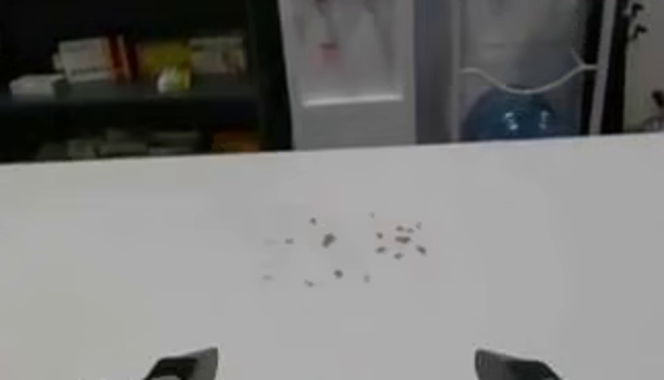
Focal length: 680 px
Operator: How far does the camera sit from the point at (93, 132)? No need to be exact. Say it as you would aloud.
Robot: Two hundred four centimetres.
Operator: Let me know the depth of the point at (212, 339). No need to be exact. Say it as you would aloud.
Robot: Forty-three centimetres.
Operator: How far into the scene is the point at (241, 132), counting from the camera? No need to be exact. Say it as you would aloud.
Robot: One hundred ninety-nine centimetres.
